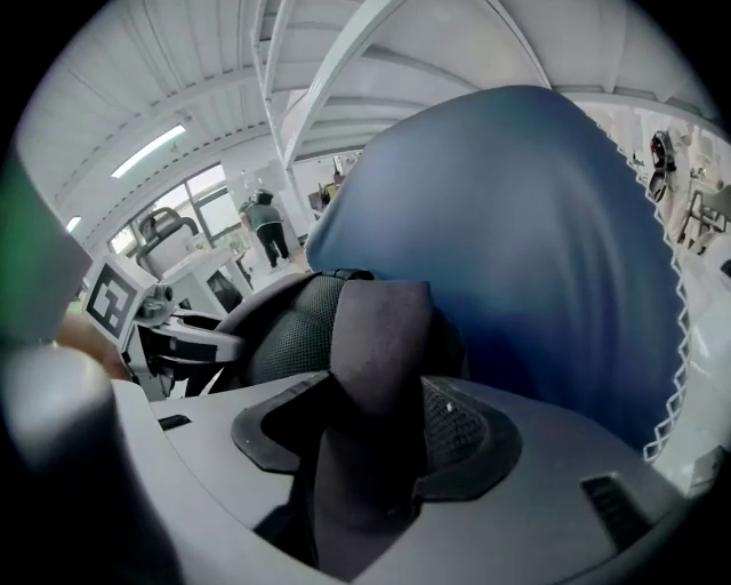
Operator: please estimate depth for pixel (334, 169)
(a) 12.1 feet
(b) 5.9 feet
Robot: a
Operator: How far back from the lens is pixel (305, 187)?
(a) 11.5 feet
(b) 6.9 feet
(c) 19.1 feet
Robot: a
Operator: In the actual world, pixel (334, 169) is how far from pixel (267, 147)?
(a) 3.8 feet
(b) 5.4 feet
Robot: b
